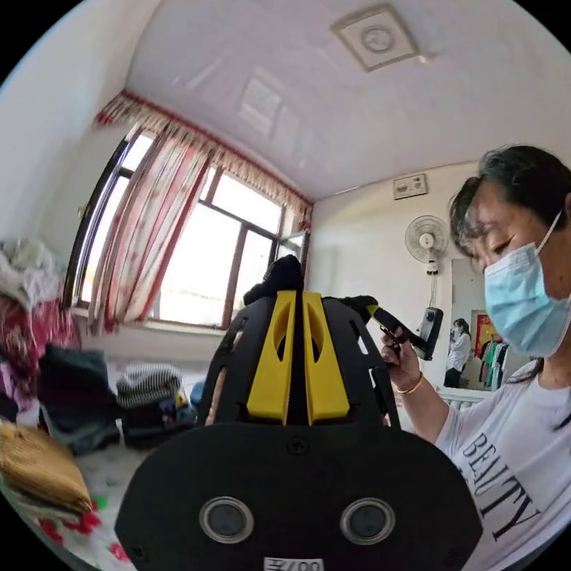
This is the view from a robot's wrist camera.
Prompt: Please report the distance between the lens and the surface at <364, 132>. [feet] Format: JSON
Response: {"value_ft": 6.7}

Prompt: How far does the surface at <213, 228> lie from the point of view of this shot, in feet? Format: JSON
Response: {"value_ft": 9.4}

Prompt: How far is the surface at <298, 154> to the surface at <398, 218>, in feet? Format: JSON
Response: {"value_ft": 5.8}

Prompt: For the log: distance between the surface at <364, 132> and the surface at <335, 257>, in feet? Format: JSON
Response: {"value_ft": 6.3}

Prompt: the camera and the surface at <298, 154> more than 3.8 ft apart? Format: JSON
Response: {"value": true}

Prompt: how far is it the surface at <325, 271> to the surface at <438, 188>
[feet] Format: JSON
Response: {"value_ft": 7.3}

